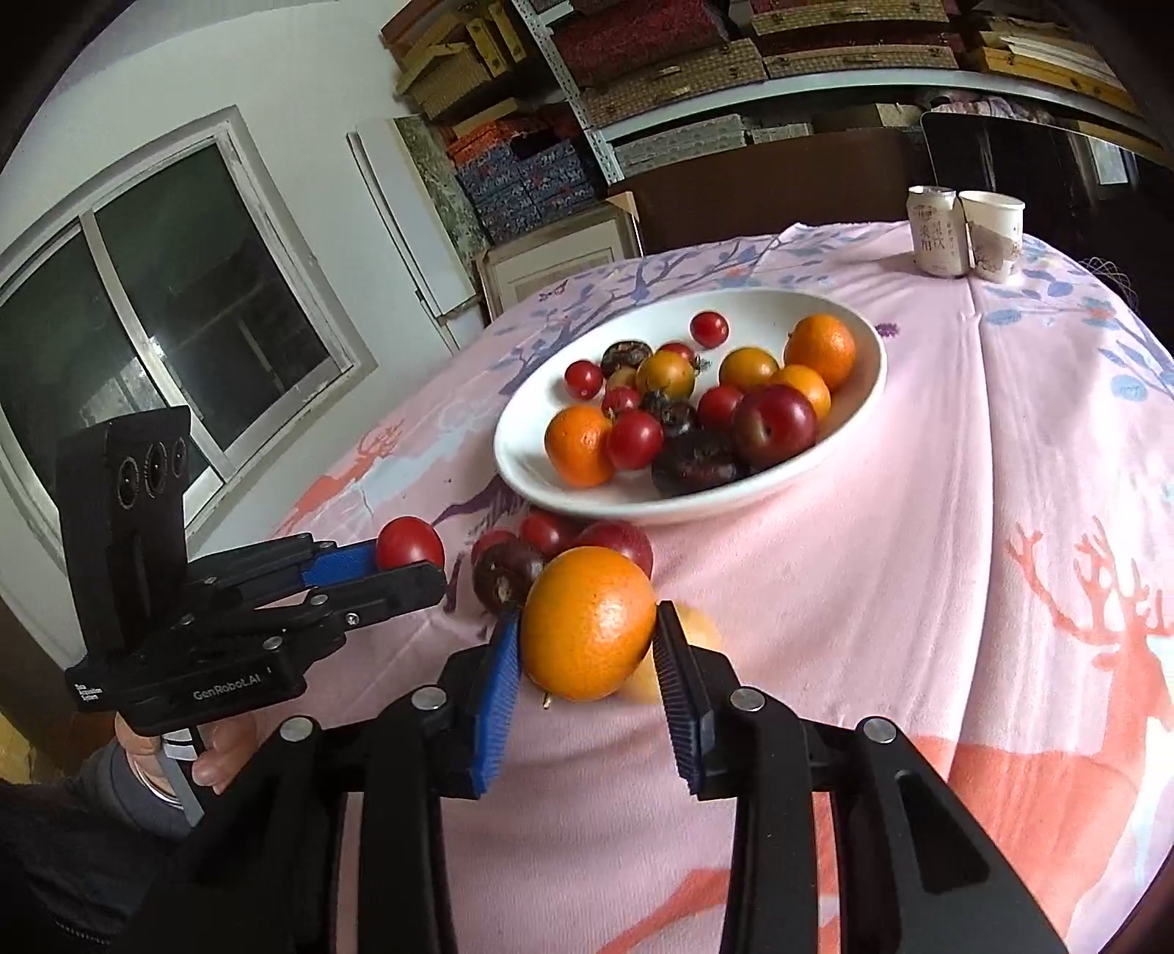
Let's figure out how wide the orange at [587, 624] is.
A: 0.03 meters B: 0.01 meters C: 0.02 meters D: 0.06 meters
A
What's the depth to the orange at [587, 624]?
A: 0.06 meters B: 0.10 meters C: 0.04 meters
B
